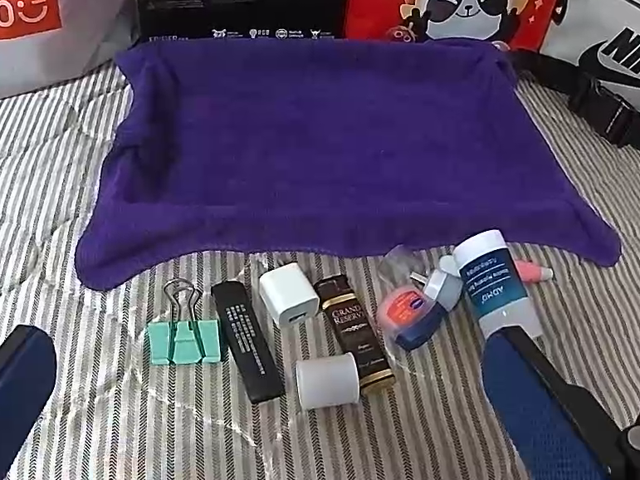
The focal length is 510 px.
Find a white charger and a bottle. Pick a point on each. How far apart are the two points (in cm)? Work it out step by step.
White charger: at (290, 298), depth ≈ 29.4 cm
Bottle: at (502, 302), depth ≈ 27.8 cm
Gap in the image plane ≈ 12.8 cm
Depth gap = 29.4 − 27.8 = 1.6 cm
Total distance = √(gap in the image plane² + depth gap²) = √(12.8² + 1.6²) = 12.9 cm
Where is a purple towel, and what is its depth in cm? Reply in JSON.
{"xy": [244, 144], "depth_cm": 40.9}
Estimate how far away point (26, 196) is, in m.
0.37
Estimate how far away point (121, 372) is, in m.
0.28
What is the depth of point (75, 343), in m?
0.29
